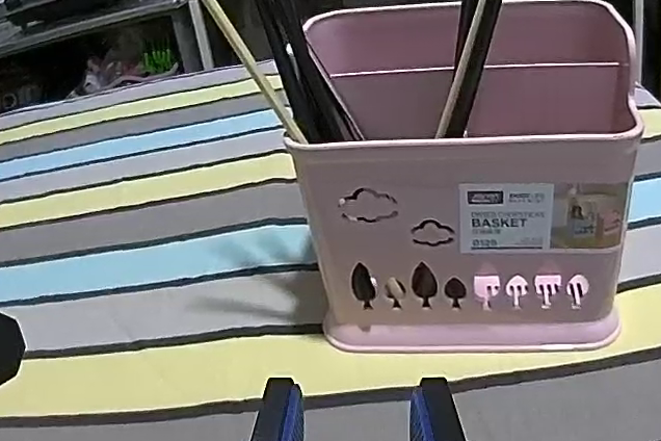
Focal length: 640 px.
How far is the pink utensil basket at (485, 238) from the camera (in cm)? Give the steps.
True span ≈ 13.9 cm
Edge pixels: (298, 182), (632, 171)
Apparent span = √((632 − 298)² + (182 − 171)²) = 334 px
Depth = focal length × true span ÷ apparent span = 640 × 13.9 ÷ 334 = 26.6 cm
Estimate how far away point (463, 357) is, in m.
0.300
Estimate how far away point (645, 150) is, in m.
0.437
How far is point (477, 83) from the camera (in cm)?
26.0
